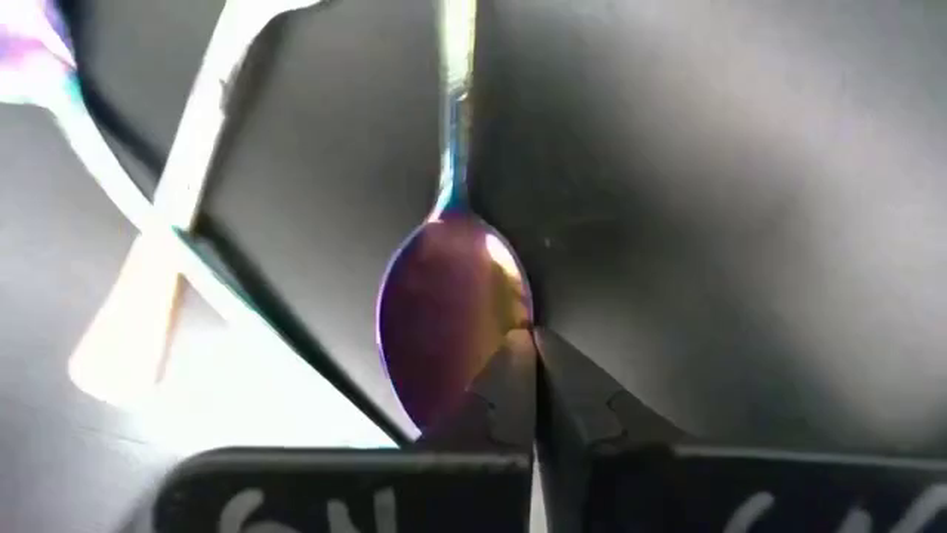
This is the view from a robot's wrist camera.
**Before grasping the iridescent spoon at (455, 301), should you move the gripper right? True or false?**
False

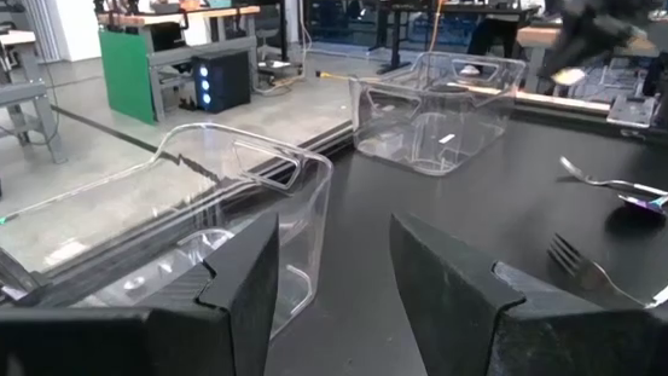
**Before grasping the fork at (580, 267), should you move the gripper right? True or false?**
True

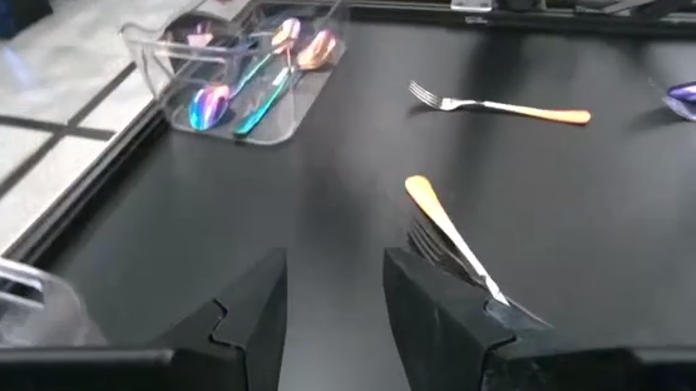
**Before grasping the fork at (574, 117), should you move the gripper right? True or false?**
True

